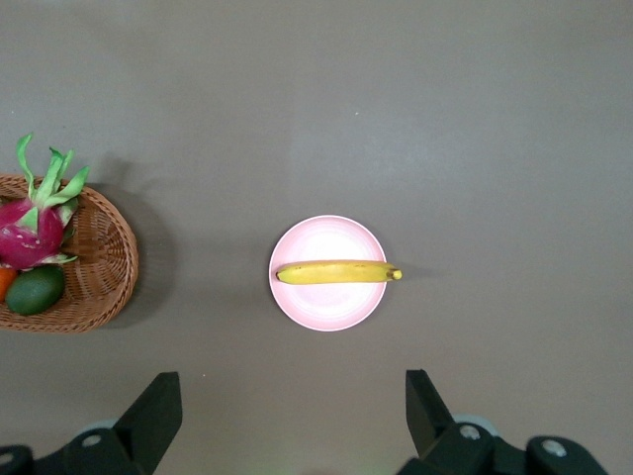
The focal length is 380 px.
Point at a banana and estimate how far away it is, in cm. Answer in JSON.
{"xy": [311, 271], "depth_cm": 59.9}
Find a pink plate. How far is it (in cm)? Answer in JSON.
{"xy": [326, 307], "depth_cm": 65.5}
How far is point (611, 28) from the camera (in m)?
0.616
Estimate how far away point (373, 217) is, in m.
0.648
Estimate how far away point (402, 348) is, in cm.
67.2
